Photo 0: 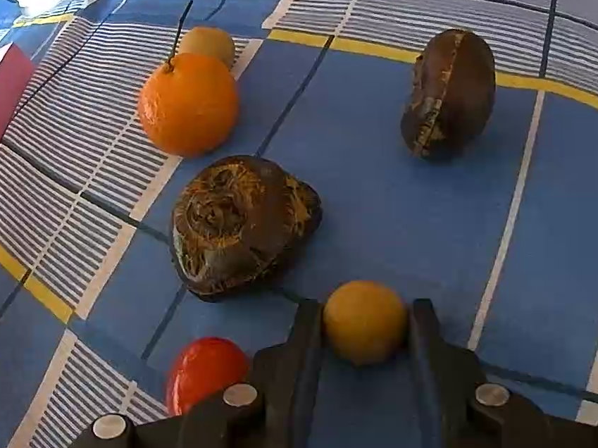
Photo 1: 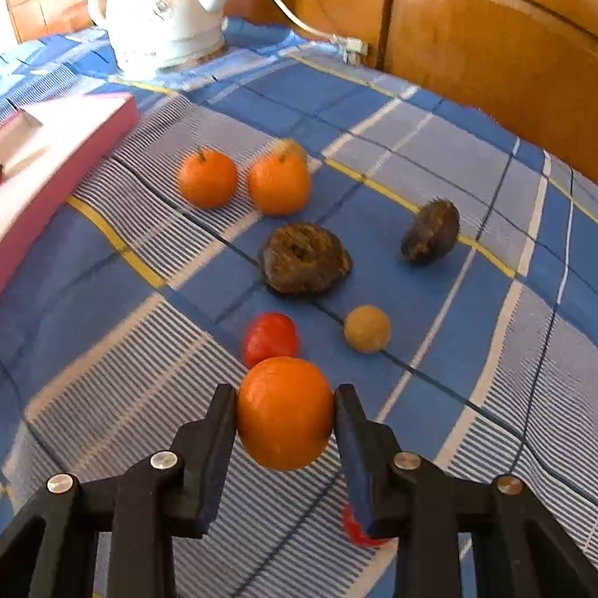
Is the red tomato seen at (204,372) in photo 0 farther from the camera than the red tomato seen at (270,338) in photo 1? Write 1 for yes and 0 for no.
0

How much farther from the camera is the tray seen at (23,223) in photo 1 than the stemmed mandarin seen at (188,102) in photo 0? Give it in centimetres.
4.1 cm

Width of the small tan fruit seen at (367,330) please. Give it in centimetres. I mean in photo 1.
2.4 cm

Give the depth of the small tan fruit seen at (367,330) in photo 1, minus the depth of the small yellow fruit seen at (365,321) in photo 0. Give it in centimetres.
5.8 cm

